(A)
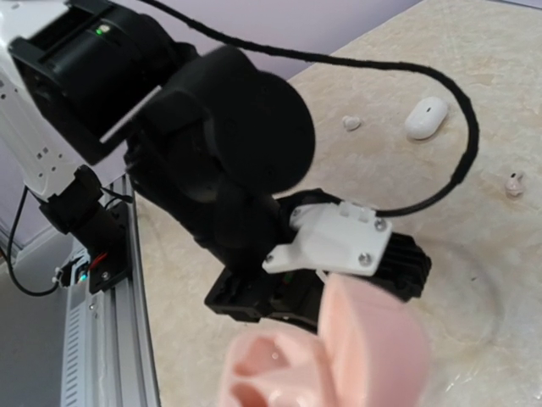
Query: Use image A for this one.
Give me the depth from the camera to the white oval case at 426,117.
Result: About 473 millimetres.
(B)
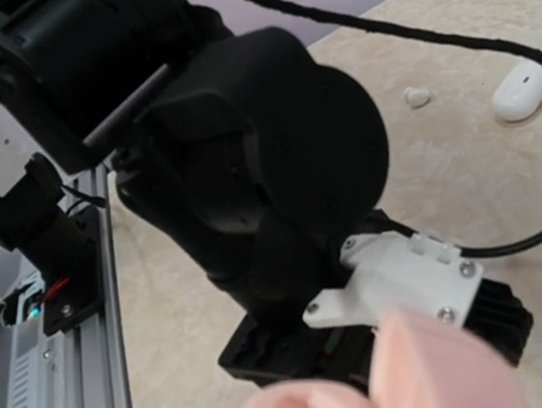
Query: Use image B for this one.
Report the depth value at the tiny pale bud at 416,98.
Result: About 564 millimetres.
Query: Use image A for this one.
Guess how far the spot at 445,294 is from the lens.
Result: About 333 millimetres.
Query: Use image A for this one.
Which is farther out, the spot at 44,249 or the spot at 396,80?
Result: The spot at 44,249.
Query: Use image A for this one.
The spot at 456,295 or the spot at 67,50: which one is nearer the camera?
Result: The spot at 67,50.
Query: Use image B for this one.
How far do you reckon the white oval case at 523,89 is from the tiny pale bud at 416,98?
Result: About 116 millimetres.
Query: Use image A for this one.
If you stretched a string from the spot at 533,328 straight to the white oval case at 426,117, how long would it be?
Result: About 273 millimetres.
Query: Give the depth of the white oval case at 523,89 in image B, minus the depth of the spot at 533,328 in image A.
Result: 193 millimetres.
